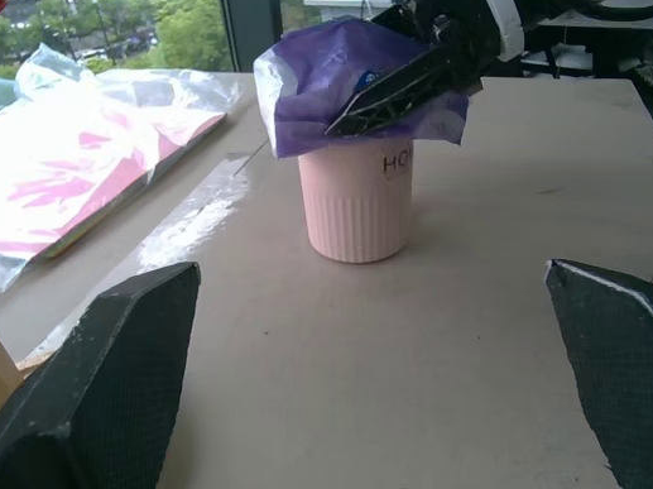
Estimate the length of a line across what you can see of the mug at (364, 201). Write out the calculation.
True span ≈ 7.1 cm
Opposite edges: (305, 209), (410, 196)
Span in the image = √((410 - 305)² + (209 - 196)²) = 106 px
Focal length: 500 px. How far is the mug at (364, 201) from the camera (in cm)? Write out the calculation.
Distance from the camera = focal length · true span / span in the image = 500 · 7.1 / 106 = 33.5 cm
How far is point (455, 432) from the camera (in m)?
0.236
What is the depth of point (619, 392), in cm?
7.7
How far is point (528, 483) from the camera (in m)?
0.213
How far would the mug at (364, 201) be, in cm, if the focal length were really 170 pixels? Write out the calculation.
Distance from the camera = focal length · true span / span in the image = 170 · 7.1 / 106 = 11.4 cm
